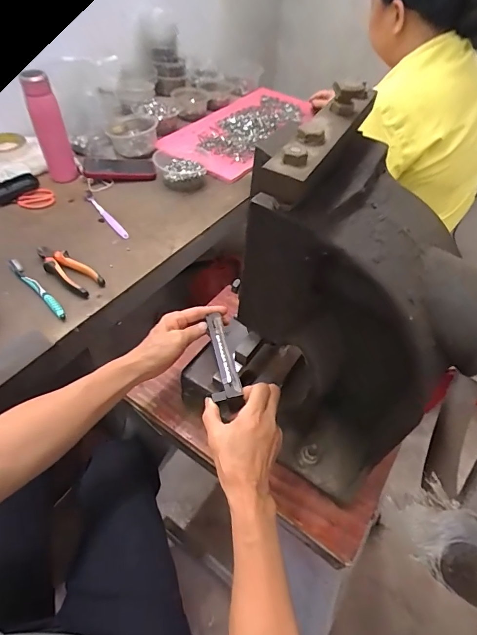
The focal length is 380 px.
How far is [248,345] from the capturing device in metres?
0.49

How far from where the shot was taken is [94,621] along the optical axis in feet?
1.61

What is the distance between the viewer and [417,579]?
1009mm

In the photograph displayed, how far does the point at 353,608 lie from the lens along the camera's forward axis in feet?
3.16

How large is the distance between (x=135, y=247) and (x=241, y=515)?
551mm

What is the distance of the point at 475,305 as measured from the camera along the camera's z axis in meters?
0.31

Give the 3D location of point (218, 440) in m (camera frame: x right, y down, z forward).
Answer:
(-0.021, 0.133, 0.411)

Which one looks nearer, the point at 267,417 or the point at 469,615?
the point at 267,417

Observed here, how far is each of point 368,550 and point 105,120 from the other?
4.318 feet

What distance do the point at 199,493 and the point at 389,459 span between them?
0.72 meters

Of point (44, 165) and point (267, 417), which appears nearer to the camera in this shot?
point (267, 417)

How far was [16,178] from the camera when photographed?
857 mm

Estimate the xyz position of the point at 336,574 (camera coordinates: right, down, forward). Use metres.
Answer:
(0.146, 0.384, 0.567)

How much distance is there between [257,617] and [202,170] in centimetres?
82.8

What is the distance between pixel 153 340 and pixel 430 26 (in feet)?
2.61

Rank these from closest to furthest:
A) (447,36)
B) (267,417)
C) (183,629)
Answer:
(267,417) → (183,629) → (447,36)

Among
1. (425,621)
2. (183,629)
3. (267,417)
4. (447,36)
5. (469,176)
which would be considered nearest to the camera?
(267,417)

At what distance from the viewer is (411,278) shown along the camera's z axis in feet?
1.03

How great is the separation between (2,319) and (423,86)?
854 millimetres

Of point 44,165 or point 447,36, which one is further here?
point 44,165

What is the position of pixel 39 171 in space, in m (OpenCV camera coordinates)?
(-0.465, -0.342, 0.888)

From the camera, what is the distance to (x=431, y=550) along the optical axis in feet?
1.01

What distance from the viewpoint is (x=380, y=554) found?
104.6cm
